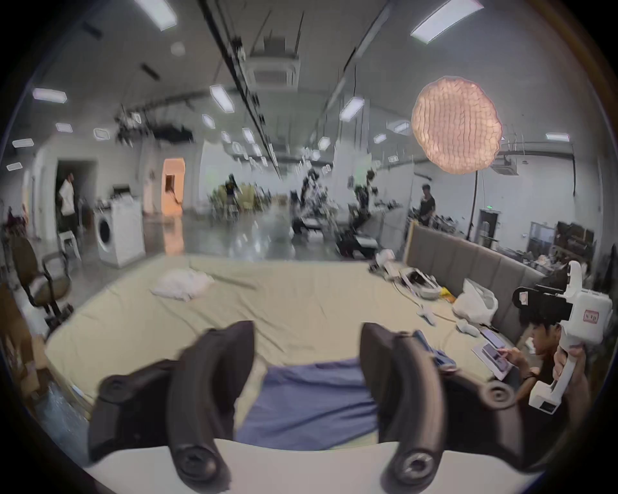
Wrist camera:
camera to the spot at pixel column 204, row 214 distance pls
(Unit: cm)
577.3
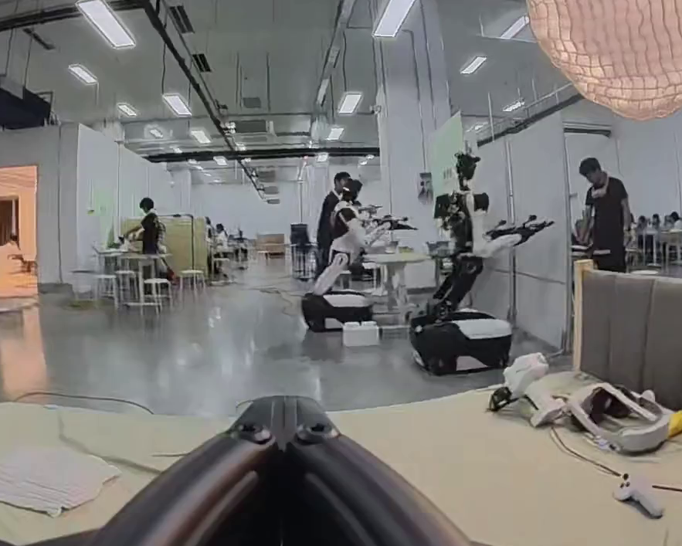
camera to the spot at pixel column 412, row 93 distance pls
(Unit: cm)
632.3
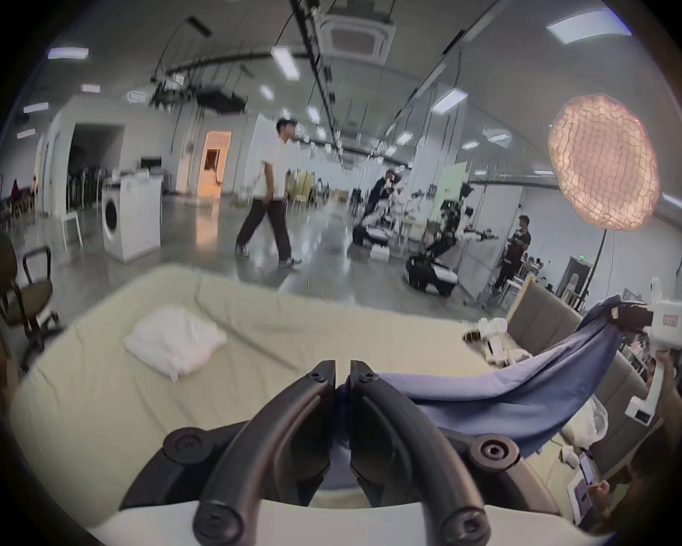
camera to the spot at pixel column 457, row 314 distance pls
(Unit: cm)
219.0
